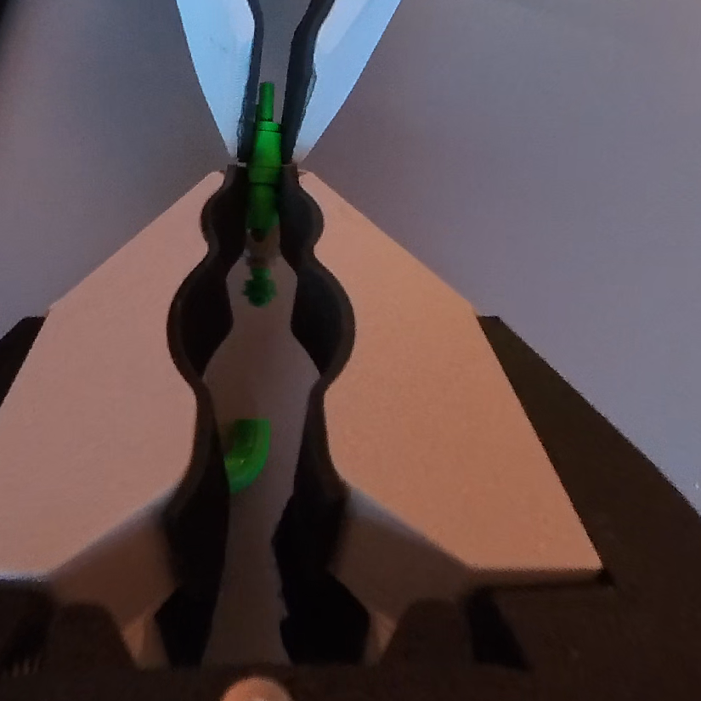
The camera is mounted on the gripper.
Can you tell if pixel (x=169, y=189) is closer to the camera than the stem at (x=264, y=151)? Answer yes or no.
No.
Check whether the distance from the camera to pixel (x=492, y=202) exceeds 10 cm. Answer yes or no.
Yes.
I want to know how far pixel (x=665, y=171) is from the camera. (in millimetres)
231 mm.
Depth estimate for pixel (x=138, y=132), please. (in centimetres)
16.0 cm.
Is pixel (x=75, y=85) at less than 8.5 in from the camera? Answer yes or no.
Yes.
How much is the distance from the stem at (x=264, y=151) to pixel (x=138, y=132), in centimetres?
4.5 cm.
